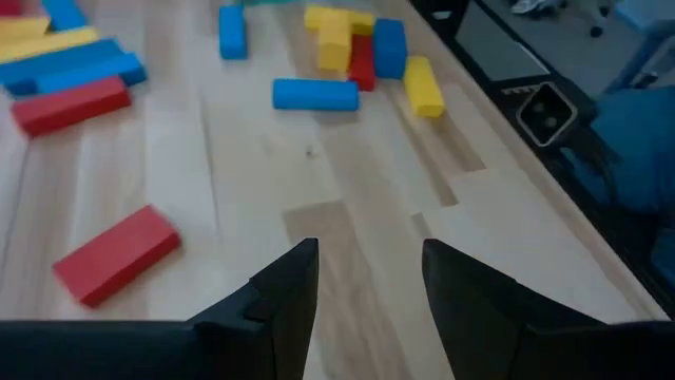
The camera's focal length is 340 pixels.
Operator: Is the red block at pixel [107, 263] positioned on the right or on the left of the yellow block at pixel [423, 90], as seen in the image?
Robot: Left.
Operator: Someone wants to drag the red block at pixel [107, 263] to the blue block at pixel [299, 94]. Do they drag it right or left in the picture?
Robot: Right.
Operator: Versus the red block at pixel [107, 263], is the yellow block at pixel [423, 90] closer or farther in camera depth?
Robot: Farther.
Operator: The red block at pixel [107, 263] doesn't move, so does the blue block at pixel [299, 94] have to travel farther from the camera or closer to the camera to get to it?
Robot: Closer.
